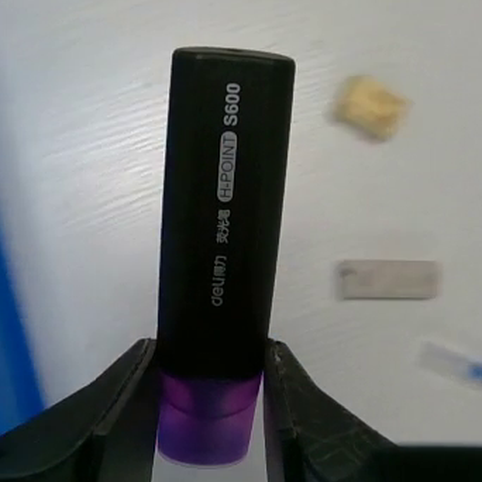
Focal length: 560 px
- is the black highlighter located at (231, 95) thinner than 4 cm across
Return a boolean.
- True
- Please, the length of the black highlighter located at (231, 95)?
- 9.8 cm
